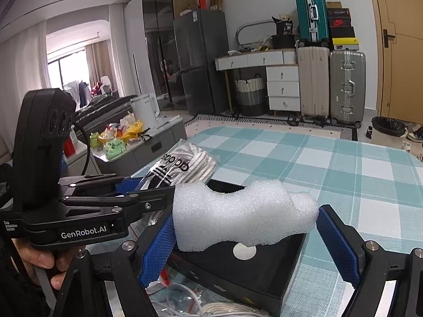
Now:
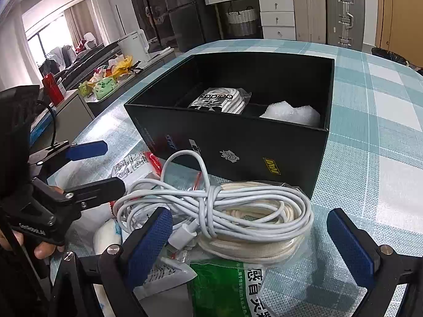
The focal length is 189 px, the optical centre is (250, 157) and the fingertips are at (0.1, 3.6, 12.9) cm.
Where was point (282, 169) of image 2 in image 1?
[255, 302]
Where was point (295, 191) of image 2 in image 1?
[263, 316]
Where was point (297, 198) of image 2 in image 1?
out of view
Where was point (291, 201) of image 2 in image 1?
out of view
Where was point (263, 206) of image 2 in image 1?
out of view
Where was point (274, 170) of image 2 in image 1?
[250, 302]
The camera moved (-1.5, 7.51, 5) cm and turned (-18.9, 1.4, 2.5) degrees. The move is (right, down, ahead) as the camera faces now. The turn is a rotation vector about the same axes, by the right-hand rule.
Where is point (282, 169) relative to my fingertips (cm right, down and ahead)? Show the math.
In image 1: (255, 302)
Lens distortion: too large to triangulate
Depth ≈ 12.5 cm
Right of the camera = (x - centre x) × depth / focal length = (282 - 250) × 12.5 / 189 = 2.1 cm
Down from the camera = (y - centre y) × depth / focal length = (169 - 157) × 12.5 / 189 = 0.8 cm
Offset = (right, down, depth) - fingertips = (2.1, 0.8, 12.5) - (0.1, 3.6, 12.9) = (2.0, -2.8, -0.4) cm
Between the fingers? no
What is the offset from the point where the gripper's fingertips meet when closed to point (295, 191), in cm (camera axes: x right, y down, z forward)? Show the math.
In image 1: (263, 316)
Lens distortion: too large to triangulate
Depth ≈ 11.7 cm
Right of the camera = (x - centre x) × depth / focal length = (295 - 250) × 11.7 / 189 = 2.8 cm
Down from the camera = (y - centre y) × depth / focal length = (191 - 157) × 11.7 / 189 = 2.1 cm
Offset = (right, down, depth) - fingertips = (2.8, 2.1, 11.7) - (0.1, 3.6, 12.9) = (2.7, -1.5, -1.2) cm
Between the fingers? no
